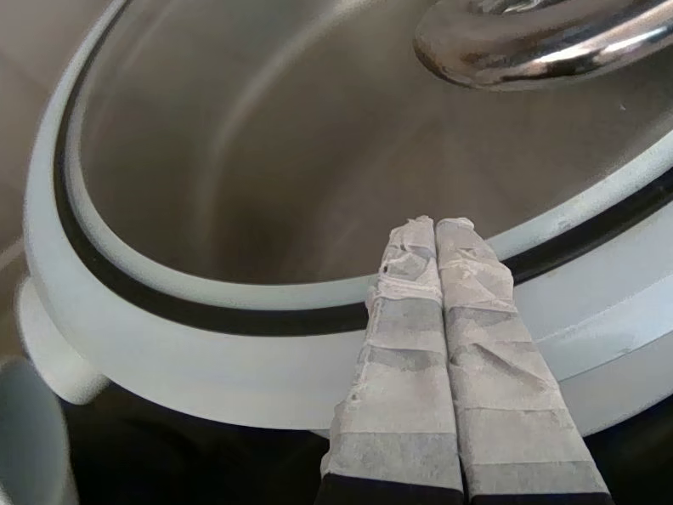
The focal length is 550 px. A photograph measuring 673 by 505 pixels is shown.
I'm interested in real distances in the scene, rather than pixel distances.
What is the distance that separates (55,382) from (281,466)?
101mm

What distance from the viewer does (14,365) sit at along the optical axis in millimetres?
249

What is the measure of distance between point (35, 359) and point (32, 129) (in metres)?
0.237

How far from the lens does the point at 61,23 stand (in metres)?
0.379

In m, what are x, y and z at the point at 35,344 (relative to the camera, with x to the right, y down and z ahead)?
(-0.120, 0.037, 0.231)

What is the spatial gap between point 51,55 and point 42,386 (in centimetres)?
23.7

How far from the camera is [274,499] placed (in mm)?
246

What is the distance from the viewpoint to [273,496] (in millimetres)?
247

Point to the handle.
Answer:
(591, 25)

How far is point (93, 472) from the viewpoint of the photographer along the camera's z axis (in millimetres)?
298

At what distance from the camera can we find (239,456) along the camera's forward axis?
0.266 meters

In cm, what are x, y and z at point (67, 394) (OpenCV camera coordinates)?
(-10.6, 5.7, 22.8)

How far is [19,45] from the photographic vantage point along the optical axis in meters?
0.376

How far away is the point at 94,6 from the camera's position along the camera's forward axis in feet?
1.253
